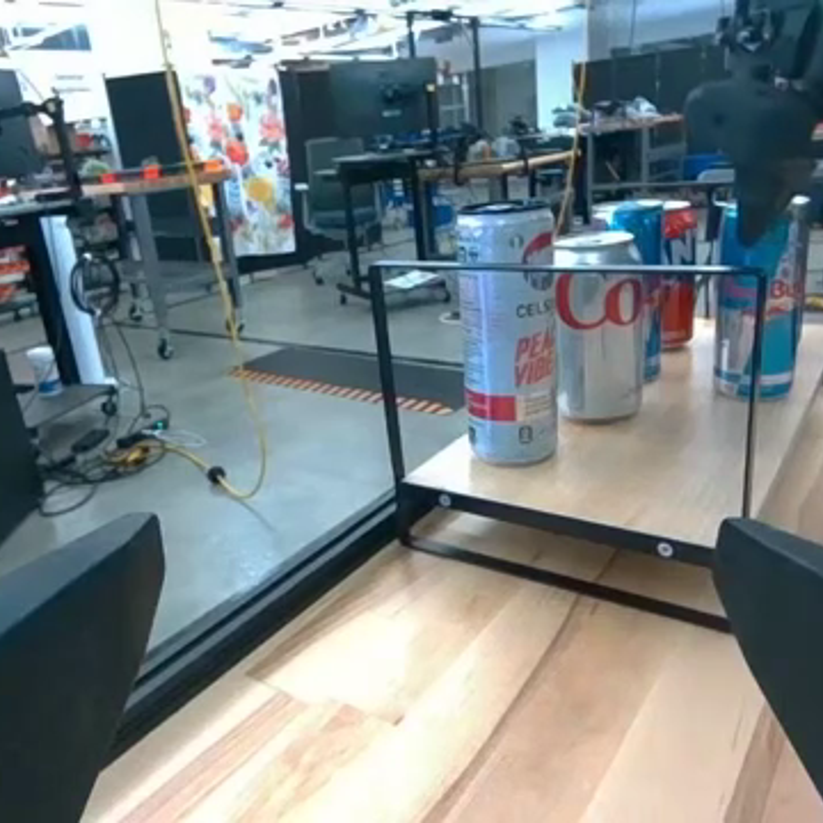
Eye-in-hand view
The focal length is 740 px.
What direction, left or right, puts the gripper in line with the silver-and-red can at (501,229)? right
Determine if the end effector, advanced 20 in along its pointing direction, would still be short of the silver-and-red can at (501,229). no
